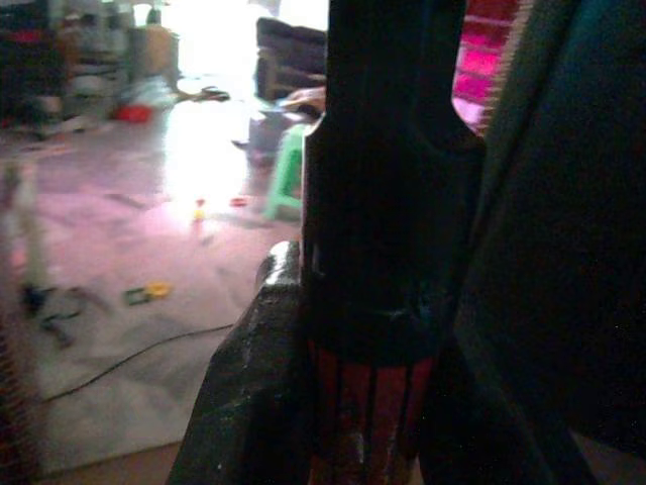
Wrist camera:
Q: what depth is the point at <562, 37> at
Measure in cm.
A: 84.1 centimeters
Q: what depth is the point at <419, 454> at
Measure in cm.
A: 6.9 centimeters
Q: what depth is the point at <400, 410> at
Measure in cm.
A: 6.3 centimeters
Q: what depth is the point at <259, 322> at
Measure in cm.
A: 6.7 centimeters
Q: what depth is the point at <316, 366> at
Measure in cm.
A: 6.4 centimeters
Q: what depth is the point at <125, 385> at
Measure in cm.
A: 100.8 centimeters
